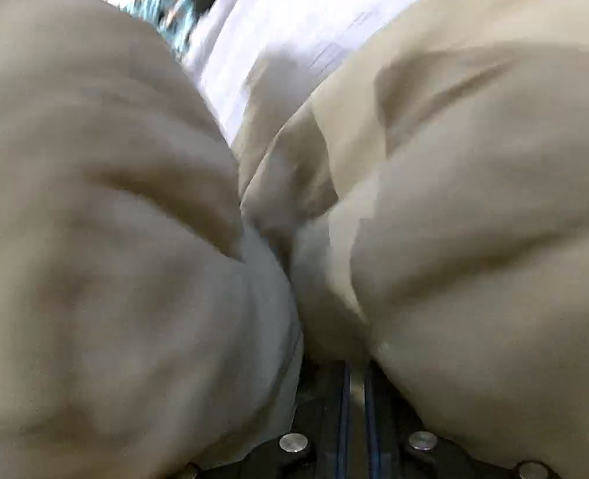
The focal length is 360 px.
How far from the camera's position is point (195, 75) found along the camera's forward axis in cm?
48.6

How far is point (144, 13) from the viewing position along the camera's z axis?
2.220 feet

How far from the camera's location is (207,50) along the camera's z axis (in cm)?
46.0

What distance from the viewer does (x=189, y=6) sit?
612 millimetres

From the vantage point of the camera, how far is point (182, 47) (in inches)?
22.27

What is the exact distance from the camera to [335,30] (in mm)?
234

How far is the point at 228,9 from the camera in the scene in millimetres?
422
